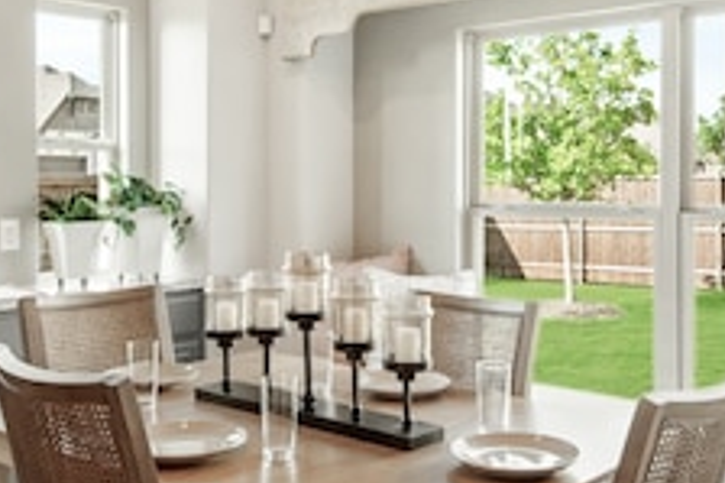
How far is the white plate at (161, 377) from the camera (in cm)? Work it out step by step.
Edge pixels: (123, 369), (198, 373)
True span ≈ 20.1 cm
Span in pixels = √((198 − 123)² + (373 − 369)²) = 75 px
Focal length ≈ 960 px
Distance = focal length × true span ÷ span in pixels = 960 × 20.1 ÷ 75 = 257.3 cm
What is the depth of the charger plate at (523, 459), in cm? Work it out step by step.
Edge pixels: (453, 456), (579, 456)
True span ≈ 25.9 cm
Span in pixels = 579 − 453 = 126 px
Distance = focal length × true span ÷ span in pixels = 960 × 25.9 ÷ 126 = 197.3 cm
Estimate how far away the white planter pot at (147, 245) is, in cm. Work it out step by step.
Edge pixels: (155, 207), (141, 282)
True span ≈ 32.8 cm
Span in pixels = √((155 − 141)² + (282 − 207)²) = 76 px
Distance = focal length × true span ÷ span in pixels = 960 × 32.8 ÷ 76 = 414.3 cm
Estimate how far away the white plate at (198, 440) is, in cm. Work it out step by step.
Edge pixels: (148, 446), (247, 437)
True span ≈ 21.3 cm
Span in pixels = √((247 − 148)² + (446 − 437)²) = 99 px
Distance = focal length × true span ÷ span in pixels = 960 × 21.3 ÷ 99 = 206.5 cm
